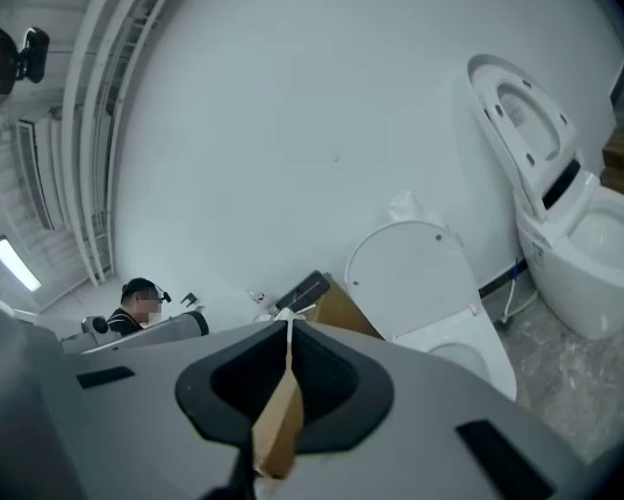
**Question:** What's the additional depth of the spot at (160, 213) compared with the spot at (408, 279) in cm?
**Answer:** 56

**Question:** depth of the spot at (356, 197)
I need it in cm.
**Answer:** 71

**Question:** Given the spot at (420, 238) and the spot at (287, 205), return the one closer to the camera.
**Answer:** spot at (420, 238)

**Question:** Let me know the depth of the spot at (280, 237). I need it in cm.
**Answer:** 90

**Question:** Work out how far the spot at (228, 127) is from the camera's viewpoint. I need it in cm.
**Answer:** 66

**Question:** If you stretched a string from the spot at (280, 237) straight to the spot at (160, 213), how long would it be in cm?
**Answer:** 103

